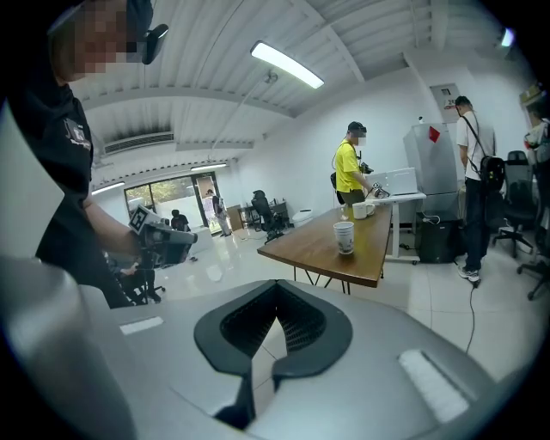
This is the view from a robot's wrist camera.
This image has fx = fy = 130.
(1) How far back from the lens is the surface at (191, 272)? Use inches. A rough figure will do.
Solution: About 82 inches.
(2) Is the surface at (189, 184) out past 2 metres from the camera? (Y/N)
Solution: Y.
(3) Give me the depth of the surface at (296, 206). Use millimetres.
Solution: About 3373 millimetres.
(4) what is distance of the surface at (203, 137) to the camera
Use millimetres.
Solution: About 2780 millimetres.
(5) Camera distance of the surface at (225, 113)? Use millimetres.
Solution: About 2136 millimetres.
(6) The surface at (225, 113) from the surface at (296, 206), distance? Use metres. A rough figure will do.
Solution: About 2.73 metres.
